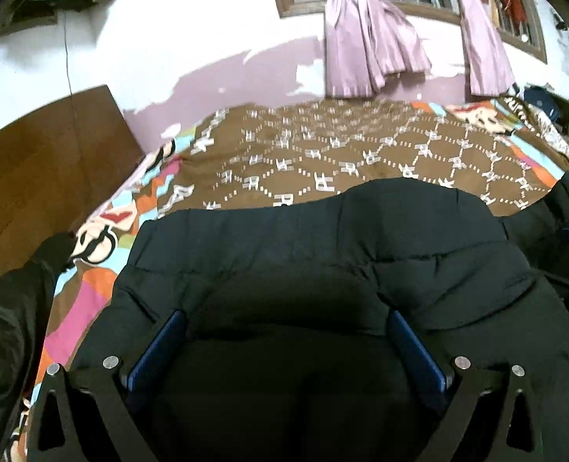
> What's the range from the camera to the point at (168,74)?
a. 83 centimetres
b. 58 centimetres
a. 83 centimetres
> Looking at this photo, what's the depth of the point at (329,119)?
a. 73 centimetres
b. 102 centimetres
a. 73 centimetres
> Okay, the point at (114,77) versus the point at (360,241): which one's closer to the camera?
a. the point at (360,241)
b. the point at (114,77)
a. the point at (360,241)
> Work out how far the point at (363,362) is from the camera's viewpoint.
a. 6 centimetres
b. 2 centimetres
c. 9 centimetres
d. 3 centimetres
c. 9 centimetres
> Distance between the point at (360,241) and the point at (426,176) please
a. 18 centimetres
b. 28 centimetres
b. 28 centimetres
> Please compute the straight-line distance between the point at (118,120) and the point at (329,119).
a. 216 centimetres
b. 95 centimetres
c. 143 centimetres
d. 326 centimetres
b. 95 centimetres
